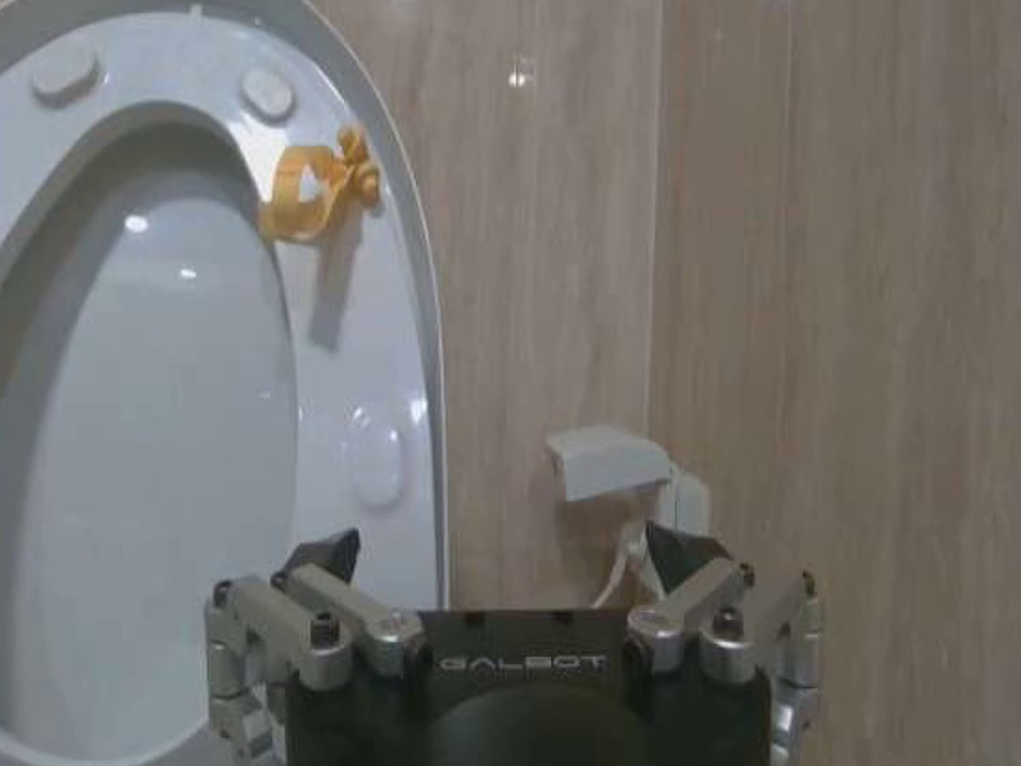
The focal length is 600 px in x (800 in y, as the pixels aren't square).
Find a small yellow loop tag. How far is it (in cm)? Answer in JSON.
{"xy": [348, 176], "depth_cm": 36.1}
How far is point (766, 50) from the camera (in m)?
0.607
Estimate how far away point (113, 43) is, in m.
0.399
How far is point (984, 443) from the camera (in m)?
0.359
